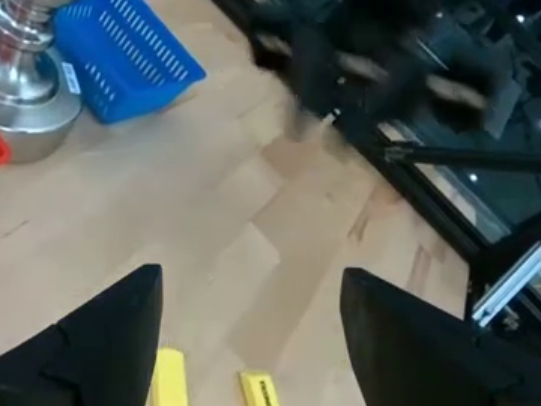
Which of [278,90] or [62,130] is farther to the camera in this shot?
[278,90]

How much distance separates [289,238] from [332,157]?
8.14 inches

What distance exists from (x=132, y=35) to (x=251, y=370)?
34.7 centimetres

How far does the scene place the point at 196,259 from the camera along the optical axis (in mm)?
410

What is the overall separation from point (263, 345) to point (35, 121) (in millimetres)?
252

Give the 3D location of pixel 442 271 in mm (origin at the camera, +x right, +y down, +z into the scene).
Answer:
(231, 93, 701)

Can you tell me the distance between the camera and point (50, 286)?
1.009 ft

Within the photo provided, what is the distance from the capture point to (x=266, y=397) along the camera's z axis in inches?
14.25

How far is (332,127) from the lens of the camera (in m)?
0.738

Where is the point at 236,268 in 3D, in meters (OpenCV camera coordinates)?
(-0.032, 0.058, 0.436)

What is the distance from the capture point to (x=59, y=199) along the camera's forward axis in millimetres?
350

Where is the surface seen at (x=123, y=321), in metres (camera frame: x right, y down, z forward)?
(-0.023, 0.019, 0.074)

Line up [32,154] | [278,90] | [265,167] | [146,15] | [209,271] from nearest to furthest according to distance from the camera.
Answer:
[32,154]
[209,271]
[146,15]
[265,167]
[278,90]

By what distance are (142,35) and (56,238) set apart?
0.251 meters

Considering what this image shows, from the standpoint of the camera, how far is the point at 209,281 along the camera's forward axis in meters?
0.406

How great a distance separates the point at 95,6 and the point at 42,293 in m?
0.323

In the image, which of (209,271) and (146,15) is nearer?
(209,271)

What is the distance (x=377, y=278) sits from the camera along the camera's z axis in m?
0.102

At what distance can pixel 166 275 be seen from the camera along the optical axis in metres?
0.378

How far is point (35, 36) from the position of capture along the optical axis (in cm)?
31.5

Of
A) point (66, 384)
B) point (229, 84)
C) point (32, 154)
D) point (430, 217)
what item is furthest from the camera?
point (430, 217)
